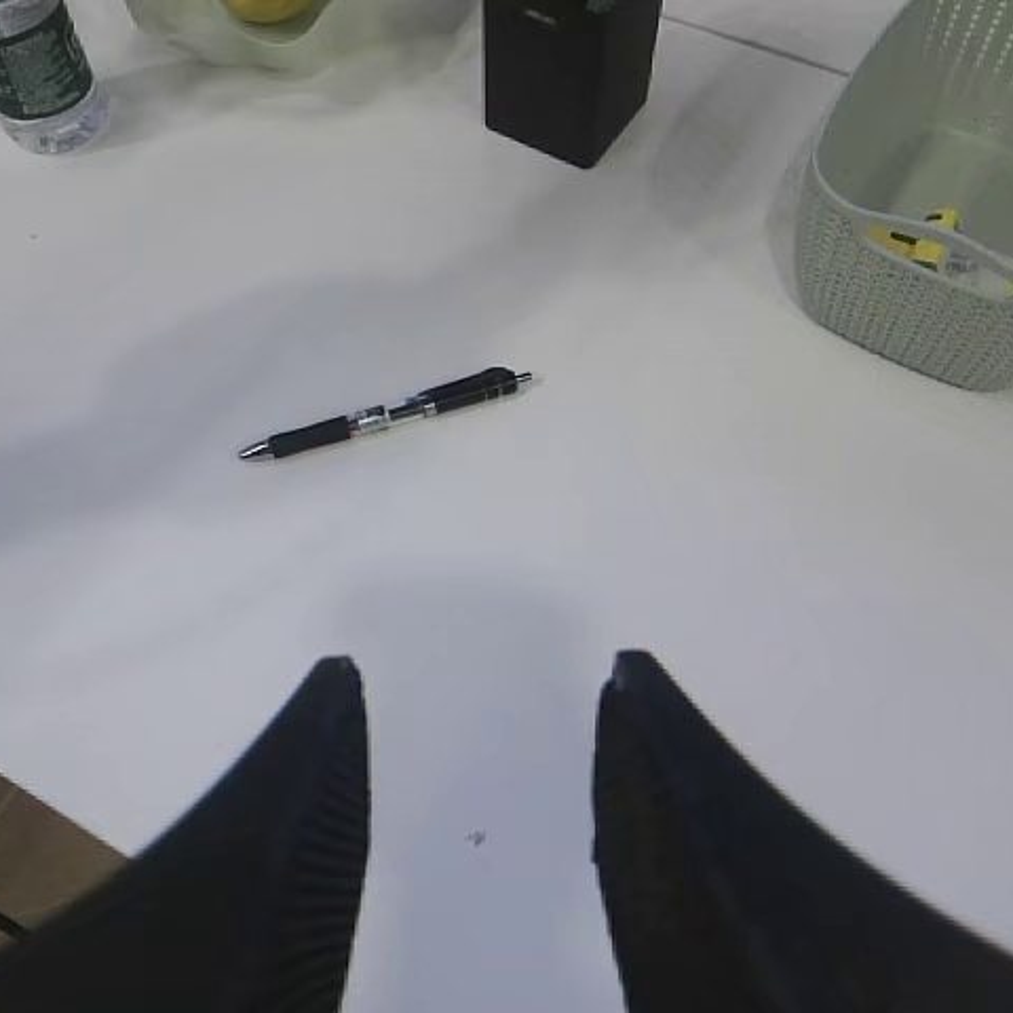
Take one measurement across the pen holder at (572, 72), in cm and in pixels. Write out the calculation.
Real size ≈ 9.6 cm
Edge pixels: (484, 84), (648, 84)
Size in pixels = 648 - 484 = 164 px
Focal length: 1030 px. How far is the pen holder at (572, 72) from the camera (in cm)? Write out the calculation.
Depth = focal length · real size / size in pixels = 1030 · 9.6 / 164 = 60.3 cm
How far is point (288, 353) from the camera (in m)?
0.533
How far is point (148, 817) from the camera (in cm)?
41.4
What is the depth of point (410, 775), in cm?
41.9
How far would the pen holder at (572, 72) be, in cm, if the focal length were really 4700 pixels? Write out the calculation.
Depth = focal length · real size / size in pixels = 4700 · 9.6 / 164 = 275.1 cm
